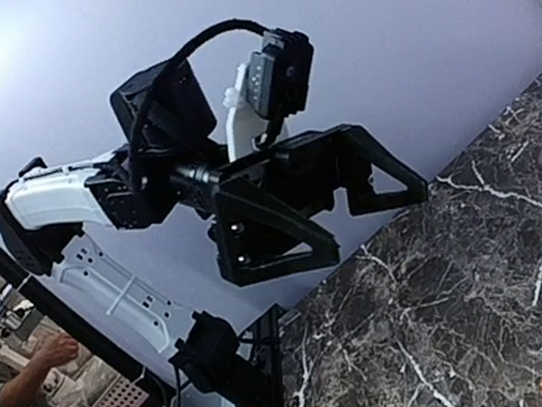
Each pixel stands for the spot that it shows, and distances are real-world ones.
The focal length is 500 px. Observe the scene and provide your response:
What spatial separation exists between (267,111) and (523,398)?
0.305 meters

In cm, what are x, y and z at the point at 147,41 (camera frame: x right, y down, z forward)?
(-19.3, -24.7, 73.1)

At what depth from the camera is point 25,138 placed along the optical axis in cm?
76.8

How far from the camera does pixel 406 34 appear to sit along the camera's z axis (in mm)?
737

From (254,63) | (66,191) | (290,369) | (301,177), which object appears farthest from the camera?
(290,369)

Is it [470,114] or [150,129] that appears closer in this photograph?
[150,129]

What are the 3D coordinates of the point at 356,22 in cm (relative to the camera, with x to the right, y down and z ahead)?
(12.9, -27.8, 73.0)

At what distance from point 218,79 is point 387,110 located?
26.7 centimetres

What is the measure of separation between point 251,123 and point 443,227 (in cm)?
40.8

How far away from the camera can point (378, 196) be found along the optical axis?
0.352 meters

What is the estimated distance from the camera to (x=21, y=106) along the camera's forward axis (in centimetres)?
75.2

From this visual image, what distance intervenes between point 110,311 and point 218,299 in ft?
0.936

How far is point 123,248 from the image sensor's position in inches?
32.91

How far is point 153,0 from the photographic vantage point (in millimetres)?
711

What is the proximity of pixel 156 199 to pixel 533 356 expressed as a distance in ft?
1.139

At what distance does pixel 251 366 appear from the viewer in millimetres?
678

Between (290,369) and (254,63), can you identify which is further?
(290,369)

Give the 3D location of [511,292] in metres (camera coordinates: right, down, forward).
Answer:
(0.238, 0.089, 0.453)

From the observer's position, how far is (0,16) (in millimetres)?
706

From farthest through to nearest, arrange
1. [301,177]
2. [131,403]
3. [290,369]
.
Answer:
[131,403] → [290,369] → [301,177]

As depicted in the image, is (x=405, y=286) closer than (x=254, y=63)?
No

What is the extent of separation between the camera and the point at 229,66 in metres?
0.745

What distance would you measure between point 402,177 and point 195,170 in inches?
5.95
